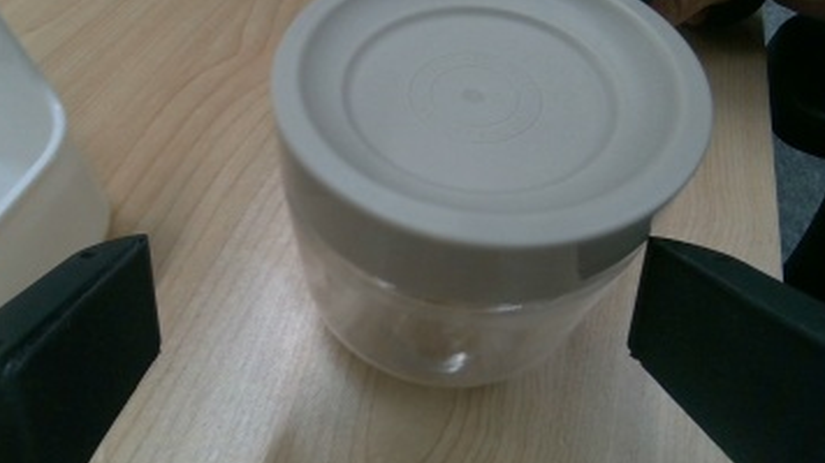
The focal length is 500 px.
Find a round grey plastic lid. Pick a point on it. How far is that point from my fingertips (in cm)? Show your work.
Where the fingertips would meet: at (392, 256), depth ≈ 11.4 cm
Round grey plastic lid: at (492, 89), depth ≈ 10.1 cm
Forward = object depth − fingertip depth = 10.1 − 11.4 = -1.3 cm
Right of the fingertips ≈ 1.9 cm
Down from the fingertips ≈ -3.4 cm
Total distance = √(forward² + right² + down²) = √((-1.3)² + 1.9² + (-3.4)²) = 4.1 cm
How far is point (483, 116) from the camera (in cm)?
9.7
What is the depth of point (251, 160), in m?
0.199
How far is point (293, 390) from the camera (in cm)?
14.9
